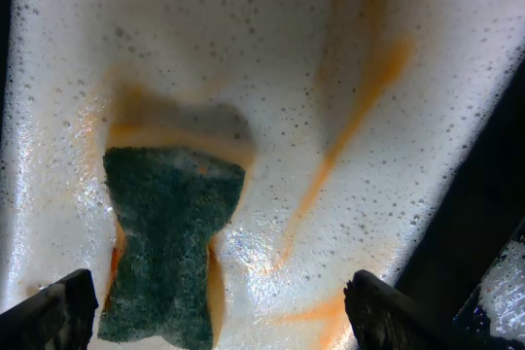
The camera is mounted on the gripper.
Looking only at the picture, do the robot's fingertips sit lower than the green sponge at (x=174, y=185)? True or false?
true
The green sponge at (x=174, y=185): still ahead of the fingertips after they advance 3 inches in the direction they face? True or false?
false
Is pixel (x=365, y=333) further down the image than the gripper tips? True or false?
true
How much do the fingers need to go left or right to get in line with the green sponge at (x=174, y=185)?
left: 0.015 metres
